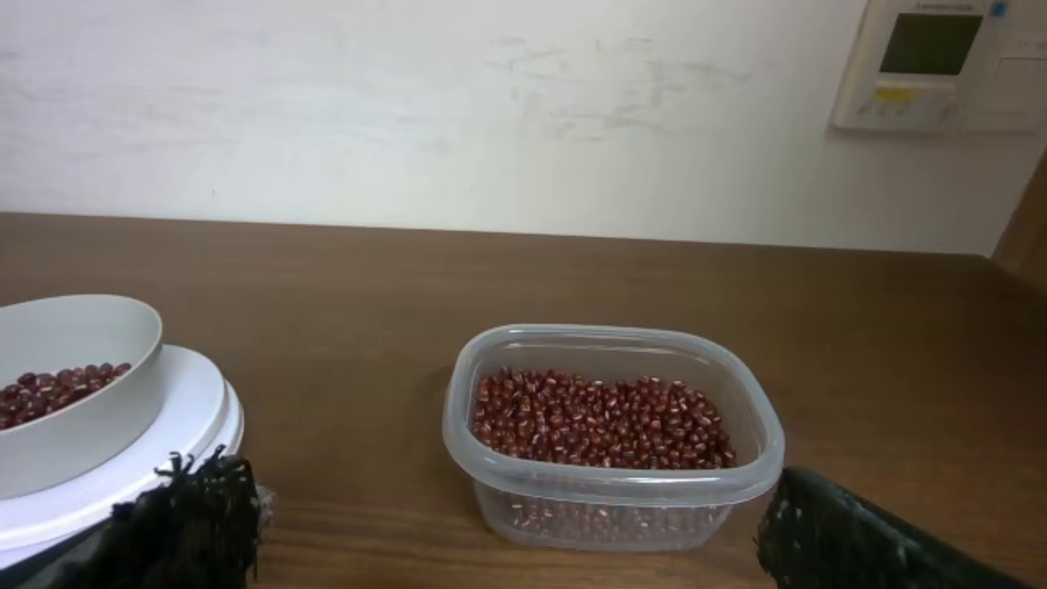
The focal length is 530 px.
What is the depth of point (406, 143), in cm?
57.8
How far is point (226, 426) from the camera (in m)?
0.30
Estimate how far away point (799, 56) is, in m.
0.53
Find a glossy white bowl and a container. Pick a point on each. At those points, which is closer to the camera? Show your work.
Glossy white bowl: at (82, 329), depth ≈ 30.3 cm
Container: at (561, 506), depth ≈ 24.1 cm
Comparison: 24.1 < 30.3
Closer to the camera: container
